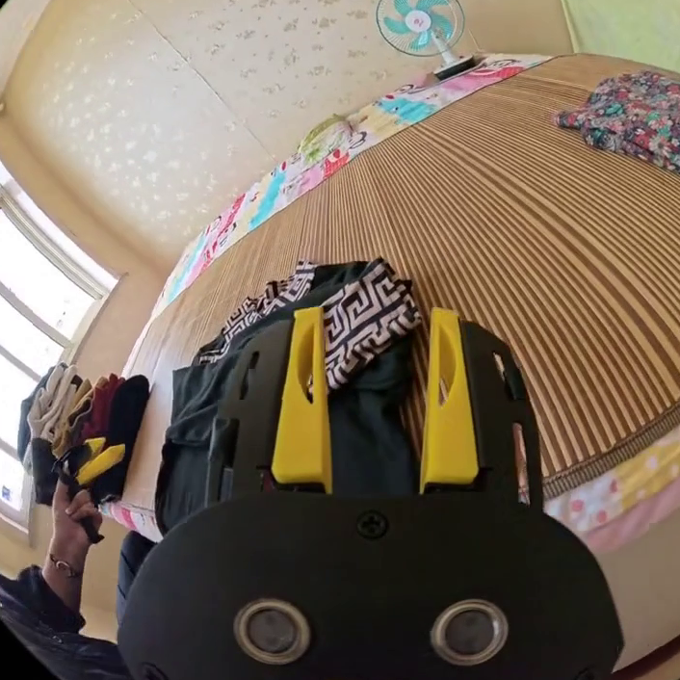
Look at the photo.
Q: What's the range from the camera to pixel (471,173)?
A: 41.0cm.
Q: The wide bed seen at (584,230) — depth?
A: 22.6cm.
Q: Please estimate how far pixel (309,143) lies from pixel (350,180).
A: 81.0cm.
